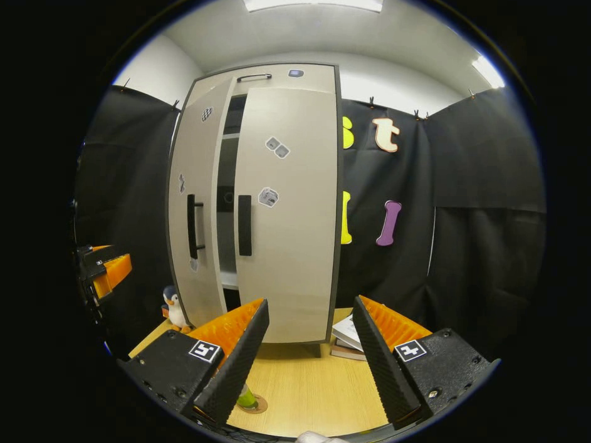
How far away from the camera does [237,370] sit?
61 mm

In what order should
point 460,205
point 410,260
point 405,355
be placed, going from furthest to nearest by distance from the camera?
point 410,260 → point 460,205 → point 405,355

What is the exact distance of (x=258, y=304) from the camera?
0.442 ft

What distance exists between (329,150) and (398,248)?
88.7 centimetres

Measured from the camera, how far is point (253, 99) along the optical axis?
411 millimetres

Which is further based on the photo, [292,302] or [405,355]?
[292,302]

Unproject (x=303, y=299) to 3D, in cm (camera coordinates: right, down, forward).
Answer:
(1.9, 22.8, 45.7)

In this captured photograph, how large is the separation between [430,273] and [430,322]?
0.399 metres

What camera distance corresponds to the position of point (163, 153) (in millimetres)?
803

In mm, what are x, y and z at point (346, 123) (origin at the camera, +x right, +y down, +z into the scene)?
(290, -670, 947)

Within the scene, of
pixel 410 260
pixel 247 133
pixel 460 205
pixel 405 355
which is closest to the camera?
pixel 405 355

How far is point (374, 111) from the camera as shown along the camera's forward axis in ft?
3.074

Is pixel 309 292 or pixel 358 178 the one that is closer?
pixel 309 292

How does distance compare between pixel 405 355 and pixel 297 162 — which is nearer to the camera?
pixel 405 355

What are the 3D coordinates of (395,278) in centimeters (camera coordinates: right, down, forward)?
(62.9, 40.0, 102.7)

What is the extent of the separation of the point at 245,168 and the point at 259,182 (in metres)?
0.055

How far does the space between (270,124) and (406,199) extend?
0.947 metres

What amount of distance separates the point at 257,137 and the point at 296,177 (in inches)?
6.29

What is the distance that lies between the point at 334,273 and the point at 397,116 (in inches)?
49.18

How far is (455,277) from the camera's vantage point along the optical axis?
0.743m

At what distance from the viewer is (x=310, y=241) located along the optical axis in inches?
17.58

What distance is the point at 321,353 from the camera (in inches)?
20.34

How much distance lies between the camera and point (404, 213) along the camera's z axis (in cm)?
100.4
